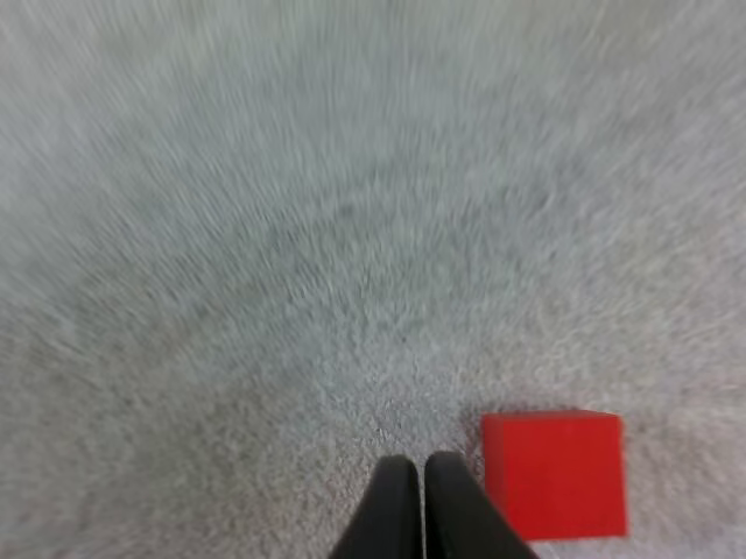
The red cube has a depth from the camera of 231 mm.
